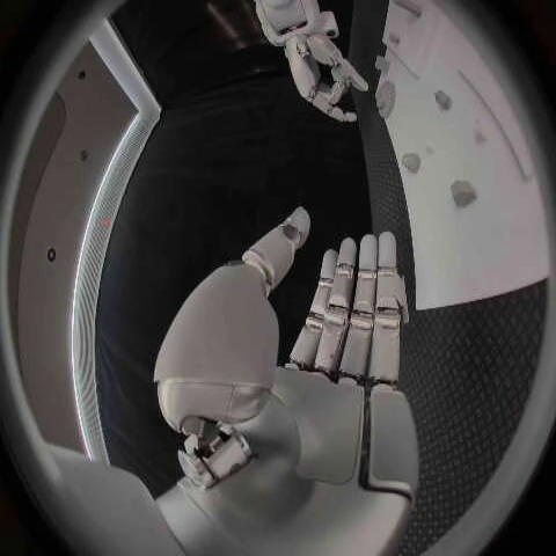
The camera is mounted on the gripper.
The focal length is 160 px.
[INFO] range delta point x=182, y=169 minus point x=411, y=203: 26.3 in
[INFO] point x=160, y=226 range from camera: 30.0 in
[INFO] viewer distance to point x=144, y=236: 30.5 in
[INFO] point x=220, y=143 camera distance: 32.3 in
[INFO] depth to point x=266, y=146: 29.3 in
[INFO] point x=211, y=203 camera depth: 28.5 in
